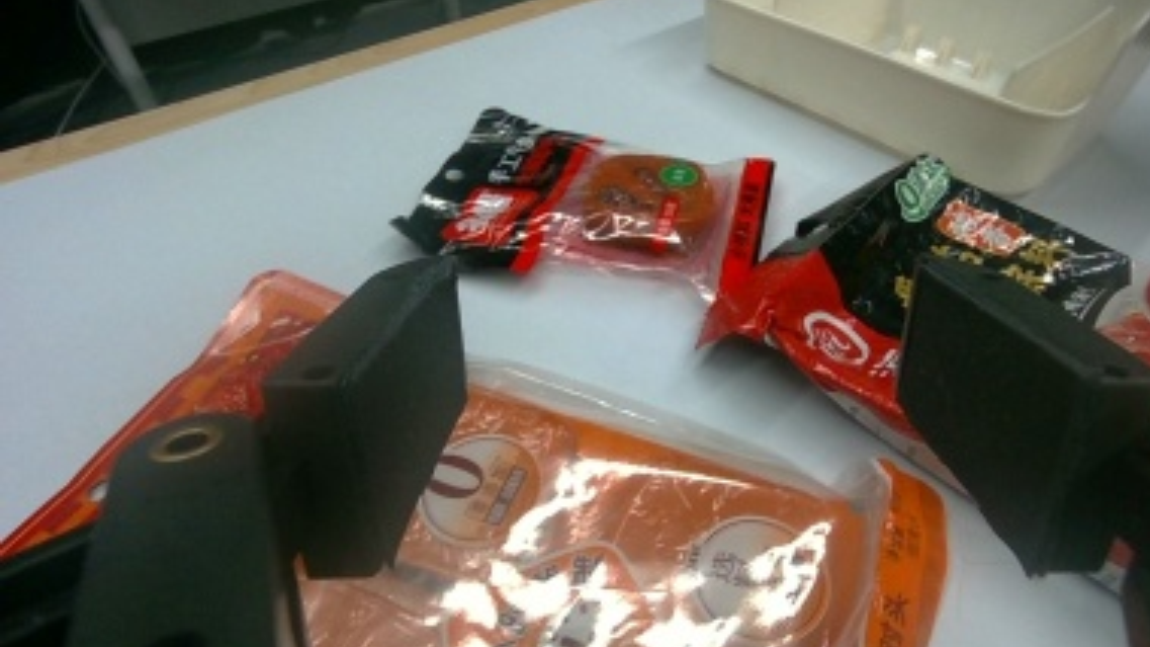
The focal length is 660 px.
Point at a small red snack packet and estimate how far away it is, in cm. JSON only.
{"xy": [541, 195], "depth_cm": 30.0}
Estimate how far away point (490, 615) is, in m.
0.161
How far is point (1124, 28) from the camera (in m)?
0.355
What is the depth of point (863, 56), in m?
0.331
